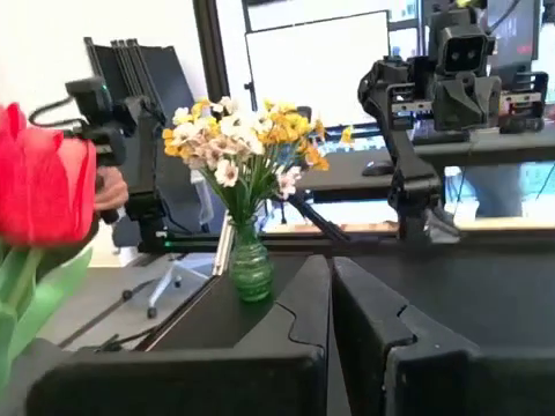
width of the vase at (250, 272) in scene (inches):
2.5
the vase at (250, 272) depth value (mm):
606
